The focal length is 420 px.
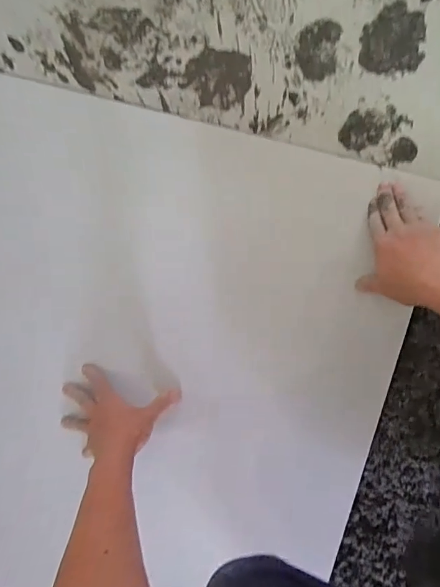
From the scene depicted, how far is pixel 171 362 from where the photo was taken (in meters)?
0.66

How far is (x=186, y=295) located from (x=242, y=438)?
0.24m

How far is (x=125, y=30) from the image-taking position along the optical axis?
0.64 meters

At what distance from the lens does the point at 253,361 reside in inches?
26.71

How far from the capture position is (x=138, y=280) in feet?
2.25

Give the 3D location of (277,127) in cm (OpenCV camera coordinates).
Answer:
(8.6, -23.3, 59.3)

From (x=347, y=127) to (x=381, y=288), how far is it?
9.07 inches

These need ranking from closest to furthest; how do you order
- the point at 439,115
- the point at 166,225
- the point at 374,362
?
the point at 439,115, the point at 374,362, the point at 166,225

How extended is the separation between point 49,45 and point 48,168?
19.1cm

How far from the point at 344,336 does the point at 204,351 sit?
0.725 feet

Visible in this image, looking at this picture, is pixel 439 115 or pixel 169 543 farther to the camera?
pixel 169 543

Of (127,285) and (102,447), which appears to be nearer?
(102,447)

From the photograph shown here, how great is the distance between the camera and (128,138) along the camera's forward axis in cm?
64.6

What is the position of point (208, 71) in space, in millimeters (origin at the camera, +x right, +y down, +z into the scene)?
(-11, -315, 611)

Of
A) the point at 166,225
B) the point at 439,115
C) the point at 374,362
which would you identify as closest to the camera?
the point at 439,115

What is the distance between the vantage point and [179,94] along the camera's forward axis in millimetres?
625

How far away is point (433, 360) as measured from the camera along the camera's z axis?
1.821 feet

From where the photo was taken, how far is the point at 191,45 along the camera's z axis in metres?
0.62

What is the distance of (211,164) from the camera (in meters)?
0.67

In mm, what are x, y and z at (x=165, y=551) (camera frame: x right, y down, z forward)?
(-73, 369, 617)

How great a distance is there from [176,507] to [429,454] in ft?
1.23

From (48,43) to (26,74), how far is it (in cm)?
5.7
